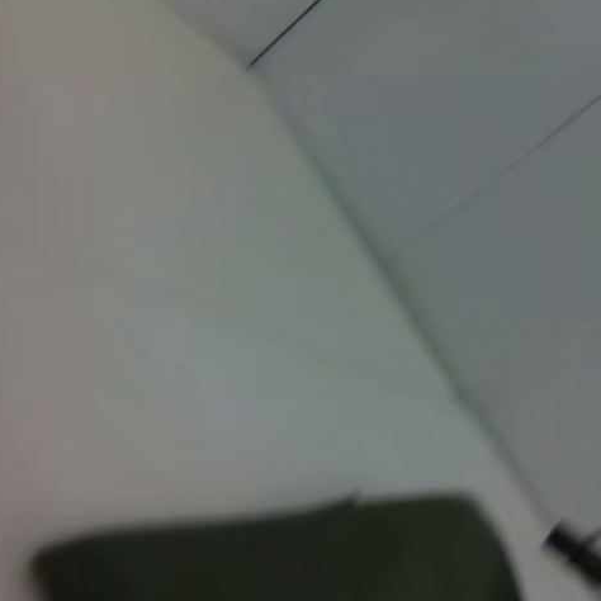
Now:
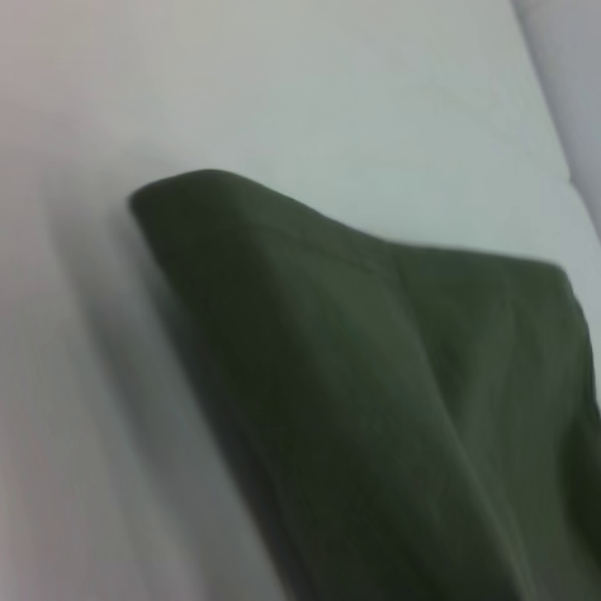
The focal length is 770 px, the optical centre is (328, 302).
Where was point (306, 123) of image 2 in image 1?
[211, 406]
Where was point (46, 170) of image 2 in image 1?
out of view
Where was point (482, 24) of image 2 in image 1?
[358, 268]
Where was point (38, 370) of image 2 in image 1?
out of view
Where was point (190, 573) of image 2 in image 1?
out of view
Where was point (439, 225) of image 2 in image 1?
[344, 468]
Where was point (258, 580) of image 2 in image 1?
out of view
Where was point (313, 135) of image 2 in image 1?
[219, 414]
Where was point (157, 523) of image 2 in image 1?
out of view
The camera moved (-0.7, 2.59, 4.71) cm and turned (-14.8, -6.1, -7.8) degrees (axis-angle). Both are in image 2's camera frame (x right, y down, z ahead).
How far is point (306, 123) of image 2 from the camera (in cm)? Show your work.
In image 1: (211, 406)
Lens distortion: small
Without the rotation = (211, 406) rotated by (14.8, 6.1, 7.8) degrees = (295, 195)
Disparity in y = 195 - 123 = 72 px
Pixels from centre = 195 - 302 = -107 px
Depth = (focal length · move down - pixels from centre · move ahead) / disparity = (770 · 2.59 - (-107) · 4.71) / 72 = (1994.3 - (-503.97)) / 72 = 2498.27 / 72 = 34.7 cm
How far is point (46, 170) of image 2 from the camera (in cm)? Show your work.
In image 1: out of view, so can't triangulate
Depth ≈ 21.5 cm
